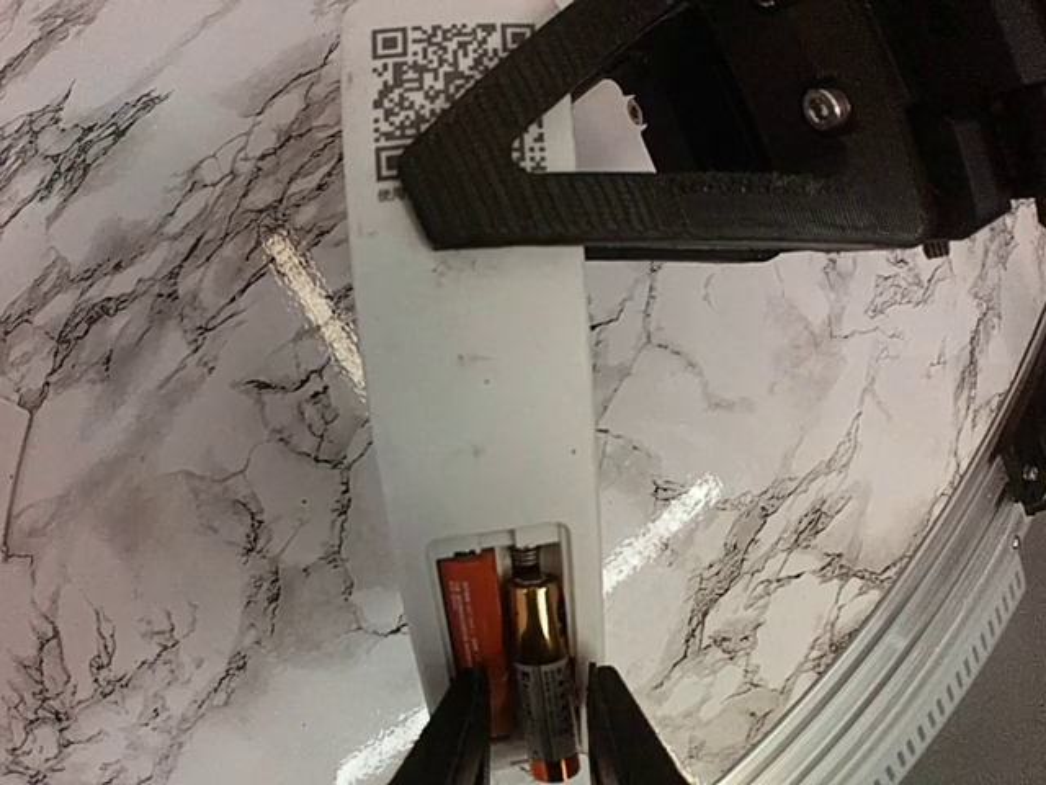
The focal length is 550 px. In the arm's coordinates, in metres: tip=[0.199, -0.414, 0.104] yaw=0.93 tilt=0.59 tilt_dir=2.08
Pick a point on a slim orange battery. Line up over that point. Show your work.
Slim orange battery: at (469, 581)
Where the gripper would land: (538, 690)
Gap right in the picture ≈ -0.013 m
Gap up in the picture ≈ 0.023 m
Picture right, in the arm's axes = (cos(yaw), sin(yaw)) = (cos(0.93), sin(0.93)) = (0.598, 0.802)
Picture up, in the arm's axes = (-sin(yaw), cos(yaw)) = (-0.802, 0.598)
Move = gap right × picture right + gap up × picture up = -0.013 × (0.598, 0.802) + 0.023 × (-0.802, 0.598) = (-0.026, 0.003) m
New position = tip + move = (0.199, -0.414) + (-0.026, 0.003) = (0.173, -0.411) m
Distance to move = √((-0.026)² + 0.003²) = 0.026 m
Lined up already (within 0.02 m)? 0.026 ≥ 0.02, so no
